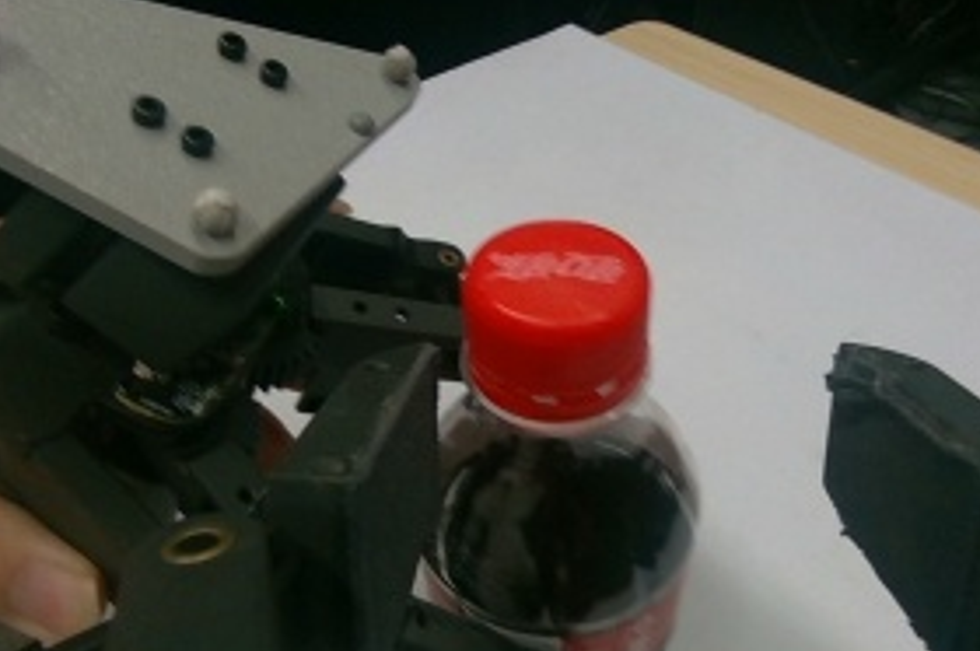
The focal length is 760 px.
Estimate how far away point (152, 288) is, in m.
0.114
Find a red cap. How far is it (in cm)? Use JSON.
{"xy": [554, 316], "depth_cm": 11.1}
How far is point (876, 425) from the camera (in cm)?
8.8
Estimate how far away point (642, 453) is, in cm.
13.9
